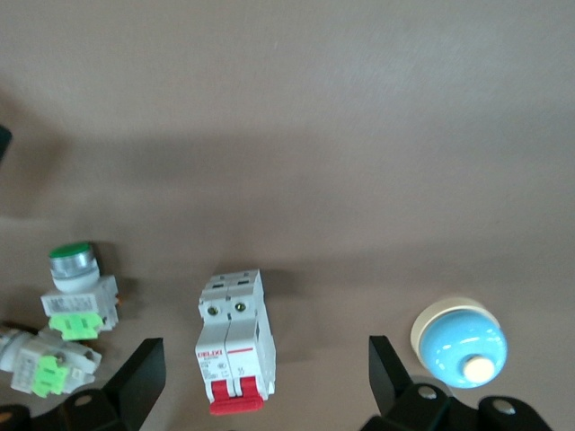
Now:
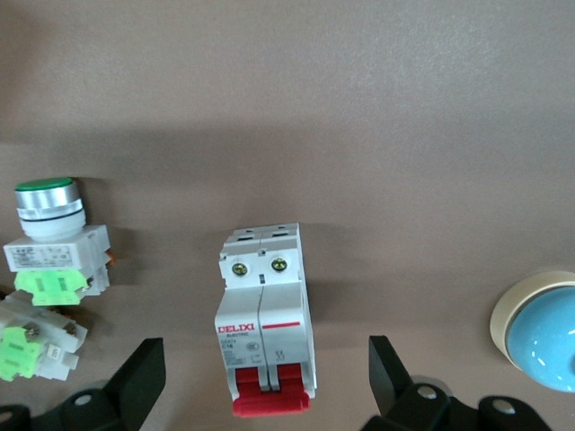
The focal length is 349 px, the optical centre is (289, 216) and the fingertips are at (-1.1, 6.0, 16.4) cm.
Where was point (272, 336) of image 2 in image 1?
[235, 358]
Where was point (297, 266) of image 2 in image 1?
[254, 306]
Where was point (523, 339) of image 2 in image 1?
[429, 350]
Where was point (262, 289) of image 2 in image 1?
[229, 324]
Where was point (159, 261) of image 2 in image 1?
[155, 301]
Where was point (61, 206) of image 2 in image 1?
[82, 267]
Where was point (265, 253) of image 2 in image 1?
[230, 298]
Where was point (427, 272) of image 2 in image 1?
[358, 302]
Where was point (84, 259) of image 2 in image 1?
[100, 304]
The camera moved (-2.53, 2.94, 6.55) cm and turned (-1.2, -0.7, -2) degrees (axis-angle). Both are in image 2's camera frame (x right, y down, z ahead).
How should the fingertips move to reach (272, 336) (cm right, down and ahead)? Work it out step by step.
Match in image 1: (235, 358)
Lens distortion: small
With the camera's turn undone = (235, 358) rotated by (1.2, 0.7, 2) degrees = (235, 347)
Parallax in x = 235 − 272 = -37 px
Pixels from centre = 235 − 289 = -54 px
Depth = (focal length × move right − pixels from centre × move ahead) / parallax = (349 × (-2.53) − (-54) × 6.55) / (-37) = (-882.97 − (-353.7)) / (-37) = -529.27 / (-37) = 14.3 cm
Right of the camera = (x − centre x) × depth / focal length = (272 − 289) × 14.3 / 349 = -0.7 cm
Down from the camera = (y − centre y) × depth / focal length = (336 − 216) × 14.3 / 349 = 4.9 cm
Offset = (right, down, depth) − fingertips = (-0.7, 4.9, 14.3) − (-1.1, 6.0, 16.4) = (0.4, -1.1, -2.1) cm
Between the fingers? maybe
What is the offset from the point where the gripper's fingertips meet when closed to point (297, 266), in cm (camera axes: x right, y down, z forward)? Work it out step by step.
Match in image 1: (254, 306)
Lens distortion: small
With the camera's turn undone = (254, 306) rotated by (1.2, 0.7, 2) degrees = (255, 297)
Parallax in x = 255 − 297 = -42 px
Pixels from centre = 255 − 289 = -34 px
Depth = (focal length × move right − pixels from centre × move ahead) / parallax = (349 × (-2.53) − (-34) × 6.55) / (-42) = (-882.97 − (-222.7)) / (-42) = -660.27 / (-42) = 15.7 cm
Right of the camera = (x − centre x) × depth / focal length = (297 − 289) × 15.7 / 349 = 0.4 cm
Down from the camera = (y − centre y) × depth / focal length = (266 − 216) × 15.7 / 349 = 2.2 cm
Offset = (right, down, depth) − fingertips = (0.4, 2.2, 15.7) − (-1.1, 6.0, 16.4) = (1.5, -3.8, -0.7) cm
Between the fingers? no
